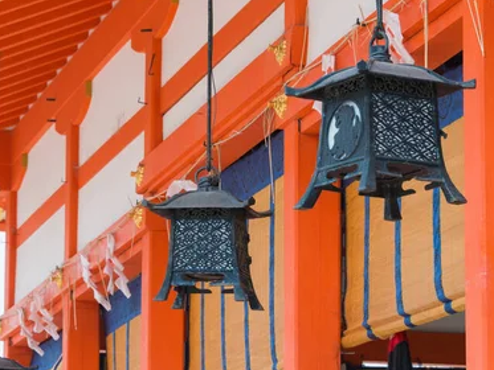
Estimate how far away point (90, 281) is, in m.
15.447
